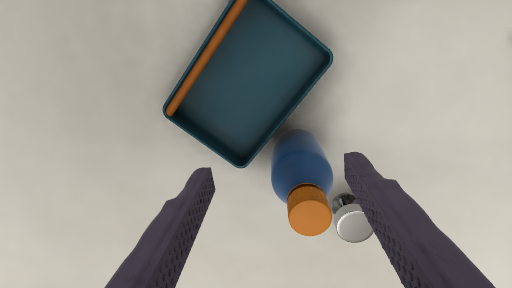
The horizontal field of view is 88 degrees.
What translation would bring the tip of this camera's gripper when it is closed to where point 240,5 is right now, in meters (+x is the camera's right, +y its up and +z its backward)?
(-0.026, 0.133, -0.056)

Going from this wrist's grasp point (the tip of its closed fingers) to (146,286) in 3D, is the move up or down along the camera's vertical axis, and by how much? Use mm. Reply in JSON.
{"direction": "down", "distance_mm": 27}

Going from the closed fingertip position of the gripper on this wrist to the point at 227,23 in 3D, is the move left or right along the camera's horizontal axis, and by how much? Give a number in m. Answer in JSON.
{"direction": "left", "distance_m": 0.037}

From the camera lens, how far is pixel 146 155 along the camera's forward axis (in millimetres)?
300

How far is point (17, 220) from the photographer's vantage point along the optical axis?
0.342 m

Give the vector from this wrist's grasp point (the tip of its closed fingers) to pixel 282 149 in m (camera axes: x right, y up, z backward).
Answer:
(0.010, 0.013, -0.068)

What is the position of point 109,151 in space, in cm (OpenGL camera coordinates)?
(-16.4, -0.8, -30.1)

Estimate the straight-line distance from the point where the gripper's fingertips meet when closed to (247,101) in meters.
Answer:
0.121

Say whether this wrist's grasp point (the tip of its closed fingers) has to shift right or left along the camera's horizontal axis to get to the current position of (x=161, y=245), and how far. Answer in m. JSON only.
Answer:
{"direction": "left", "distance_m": 0.049}

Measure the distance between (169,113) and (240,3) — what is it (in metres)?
0.117

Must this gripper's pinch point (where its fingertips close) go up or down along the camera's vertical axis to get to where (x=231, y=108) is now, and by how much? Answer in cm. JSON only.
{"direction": "up", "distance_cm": 5.4}

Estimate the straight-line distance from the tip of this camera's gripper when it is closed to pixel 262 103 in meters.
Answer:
0.118

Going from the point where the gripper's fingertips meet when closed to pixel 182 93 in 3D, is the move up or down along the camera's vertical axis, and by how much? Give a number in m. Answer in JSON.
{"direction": "up", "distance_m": 0.065}

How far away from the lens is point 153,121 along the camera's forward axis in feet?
0.938

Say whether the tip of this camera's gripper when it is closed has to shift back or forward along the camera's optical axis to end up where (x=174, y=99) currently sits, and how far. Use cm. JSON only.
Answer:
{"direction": "forward", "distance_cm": 8.6}

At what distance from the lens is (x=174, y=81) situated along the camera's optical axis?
270mm

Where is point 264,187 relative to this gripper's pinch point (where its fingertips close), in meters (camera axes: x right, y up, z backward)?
(-0.004, -0.032, -0.136)

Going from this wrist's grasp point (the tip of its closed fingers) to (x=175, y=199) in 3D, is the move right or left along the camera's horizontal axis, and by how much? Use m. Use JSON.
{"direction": "left", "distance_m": 0.053}
